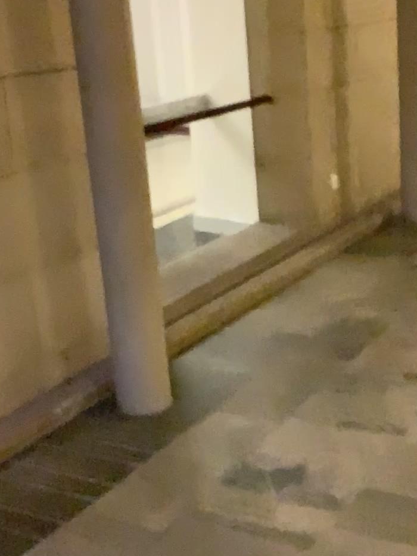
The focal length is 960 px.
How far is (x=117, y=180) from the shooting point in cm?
349

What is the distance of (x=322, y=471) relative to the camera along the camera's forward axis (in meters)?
3.19

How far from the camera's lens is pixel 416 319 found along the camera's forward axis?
4592 mm

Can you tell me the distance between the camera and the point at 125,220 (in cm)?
352

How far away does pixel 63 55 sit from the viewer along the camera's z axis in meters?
4.06

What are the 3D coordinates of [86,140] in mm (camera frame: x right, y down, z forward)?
(-450, -505, 3517)

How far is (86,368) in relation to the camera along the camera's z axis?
414cm

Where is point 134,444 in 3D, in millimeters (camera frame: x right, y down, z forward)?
(-268, 606, 3511)

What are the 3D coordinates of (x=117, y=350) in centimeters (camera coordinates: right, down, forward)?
(-35, 28, 366)

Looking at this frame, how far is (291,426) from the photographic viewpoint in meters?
3.54

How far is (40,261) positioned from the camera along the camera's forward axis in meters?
4.00

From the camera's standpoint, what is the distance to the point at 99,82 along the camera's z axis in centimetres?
341
